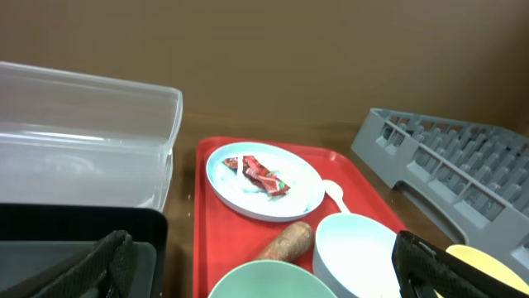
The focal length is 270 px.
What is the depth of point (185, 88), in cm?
56.4
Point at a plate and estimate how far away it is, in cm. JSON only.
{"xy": [307, 195], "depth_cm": 41.0}
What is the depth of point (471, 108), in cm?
76.7
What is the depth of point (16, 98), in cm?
36.4
